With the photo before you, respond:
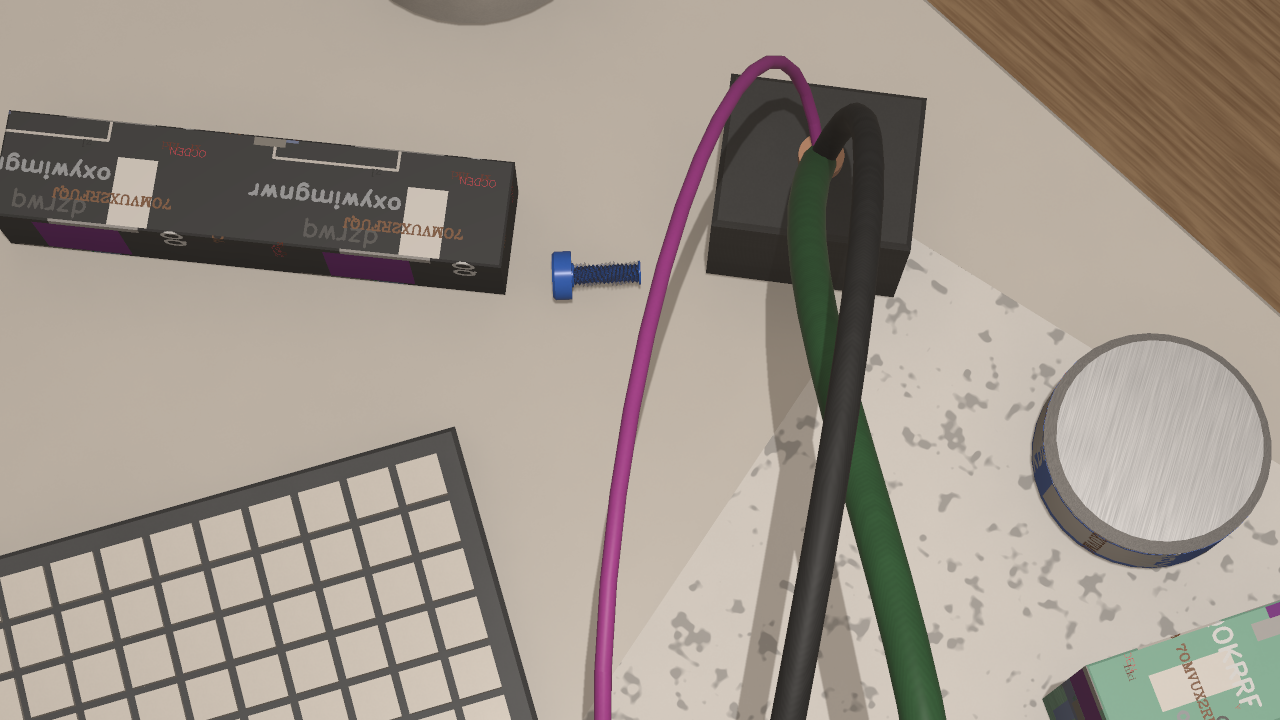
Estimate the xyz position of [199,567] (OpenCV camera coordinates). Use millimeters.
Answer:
(-165, 78, 863)

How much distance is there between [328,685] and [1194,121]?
3.039 ft

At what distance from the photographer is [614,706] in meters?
0.863

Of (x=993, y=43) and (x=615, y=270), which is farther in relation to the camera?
(x=993, y=43)

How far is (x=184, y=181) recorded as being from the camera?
88.3 centimetres

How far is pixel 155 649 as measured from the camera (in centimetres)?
85.1

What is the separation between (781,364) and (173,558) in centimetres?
24.4

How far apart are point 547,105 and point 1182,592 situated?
1.029 feet

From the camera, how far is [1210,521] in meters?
0.848

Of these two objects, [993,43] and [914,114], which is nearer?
[914,114]

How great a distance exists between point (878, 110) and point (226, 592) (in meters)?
0.302

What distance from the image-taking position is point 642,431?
89.3 cm

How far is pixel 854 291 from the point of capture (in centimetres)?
66.9

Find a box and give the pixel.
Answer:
(257, 202)

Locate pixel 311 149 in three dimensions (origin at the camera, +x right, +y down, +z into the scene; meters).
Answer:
(-0.126, -0.081, 0.887)

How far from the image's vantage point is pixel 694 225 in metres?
0.916

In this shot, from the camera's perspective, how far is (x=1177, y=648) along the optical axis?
30.88 inches

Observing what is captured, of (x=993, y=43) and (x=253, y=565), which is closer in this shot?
(x=253, y=565)
